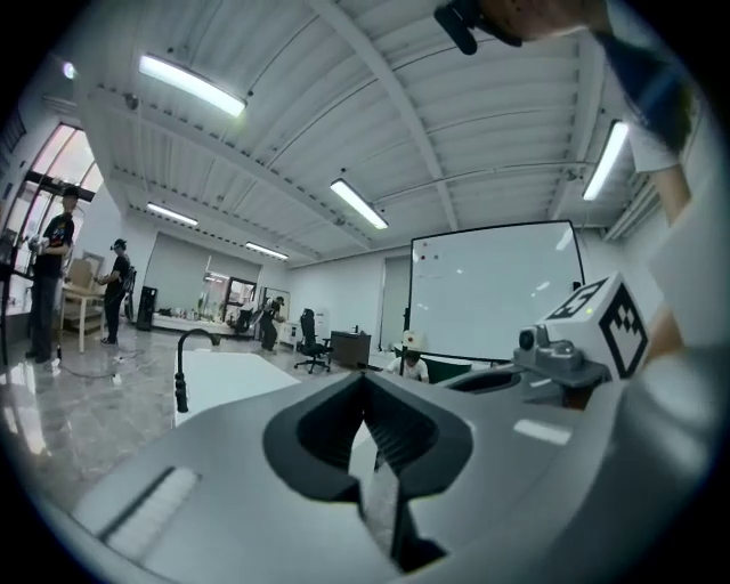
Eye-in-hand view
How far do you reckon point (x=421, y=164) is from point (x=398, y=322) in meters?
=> 2.6m
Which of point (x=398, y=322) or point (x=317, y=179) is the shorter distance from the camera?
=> point (x=317, y=179)
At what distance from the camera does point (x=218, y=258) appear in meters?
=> 3.6m
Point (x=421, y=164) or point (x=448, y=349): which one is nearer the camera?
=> point (x=448, y=349)
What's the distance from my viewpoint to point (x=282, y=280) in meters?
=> 4.4m
